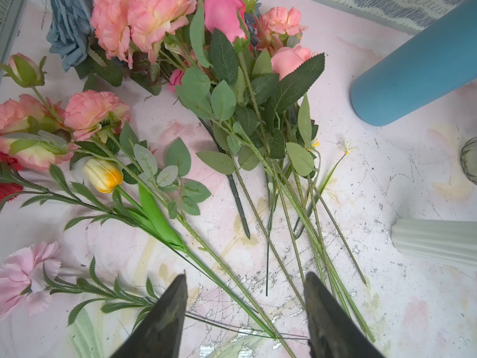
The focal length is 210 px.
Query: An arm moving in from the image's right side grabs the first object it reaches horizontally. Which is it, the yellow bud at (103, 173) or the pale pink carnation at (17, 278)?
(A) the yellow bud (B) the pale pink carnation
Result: A
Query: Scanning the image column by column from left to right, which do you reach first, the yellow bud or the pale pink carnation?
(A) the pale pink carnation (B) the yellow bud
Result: A
